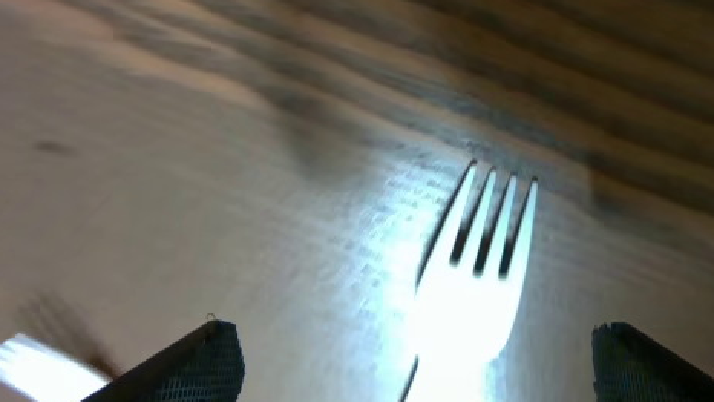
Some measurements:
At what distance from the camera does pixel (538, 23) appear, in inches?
4.2
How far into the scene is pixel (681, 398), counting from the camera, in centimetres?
6.4
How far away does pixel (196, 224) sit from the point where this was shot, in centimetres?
14.8
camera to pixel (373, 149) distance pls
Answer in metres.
0.127
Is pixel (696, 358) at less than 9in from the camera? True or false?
true
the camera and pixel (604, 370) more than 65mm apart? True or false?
true
